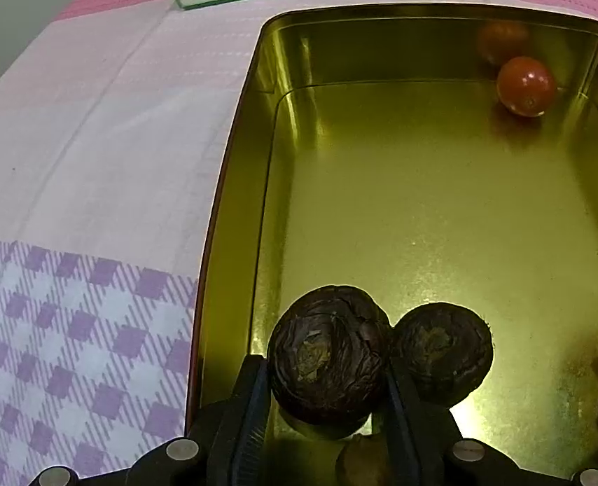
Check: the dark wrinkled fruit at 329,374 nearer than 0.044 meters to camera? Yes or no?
no

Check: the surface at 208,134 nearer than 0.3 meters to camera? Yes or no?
yes

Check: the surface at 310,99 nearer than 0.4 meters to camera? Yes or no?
yes

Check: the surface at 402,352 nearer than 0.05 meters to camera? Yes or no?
no

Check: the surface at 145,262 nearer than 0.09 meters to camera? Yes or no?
no

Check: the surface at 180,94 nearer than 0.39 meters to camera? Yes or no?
yes

